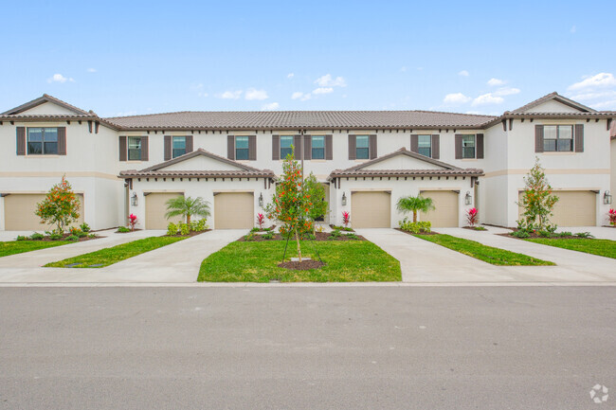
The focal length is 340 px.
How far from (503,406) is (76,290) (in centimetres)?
733

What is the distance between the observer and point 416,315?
5.25 meters

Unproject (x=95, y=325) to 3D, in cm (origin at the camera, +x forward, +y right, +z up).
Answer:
(489, -306, -173)

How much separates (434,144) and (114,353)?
21.1m

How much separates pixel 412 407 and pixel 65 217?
56.5 feet

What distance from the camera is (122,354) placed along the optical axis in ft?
13.0

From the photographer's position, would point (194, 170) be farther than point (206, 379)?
Yes

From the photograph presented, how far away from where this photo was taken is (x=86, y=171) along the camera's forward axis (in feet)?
60.6

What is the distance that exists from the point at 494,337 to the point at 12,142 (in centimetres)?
2394

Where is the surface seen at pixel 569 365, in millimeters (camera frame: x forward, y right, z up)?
(3674, 2821, -1730)

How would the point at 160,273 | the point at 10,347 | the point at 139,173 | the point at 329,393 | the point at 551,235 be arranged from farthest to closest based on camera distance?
the point at 139,173, the point at 551,235, the point at 160,273, the point at 10,347, the point at 329,393

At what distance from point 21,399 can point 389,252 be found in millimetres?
9366

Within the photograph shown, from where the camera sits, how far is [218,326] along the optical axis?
485 cm

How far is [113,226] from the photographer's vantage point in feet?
66.1

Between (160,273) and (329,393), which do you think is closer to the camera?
(329,393)

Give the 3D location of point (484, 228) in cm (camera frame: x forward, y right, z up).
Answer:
(1753, 911, -122)

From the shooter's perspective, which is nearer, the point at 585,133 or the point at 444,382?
the point at 444,382

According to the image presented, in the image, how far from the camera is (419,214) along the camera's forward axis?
19.0m

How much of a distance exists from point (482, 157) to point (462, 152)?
1.27m

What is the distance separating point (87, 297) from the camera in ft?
20.4

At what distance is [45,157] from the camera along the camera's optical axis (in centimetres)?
1858

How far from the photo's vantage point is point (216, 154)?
20.9 m

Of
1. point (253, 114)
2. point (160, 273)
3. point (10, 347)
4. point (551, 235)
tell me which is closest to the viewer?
point (10, 347)
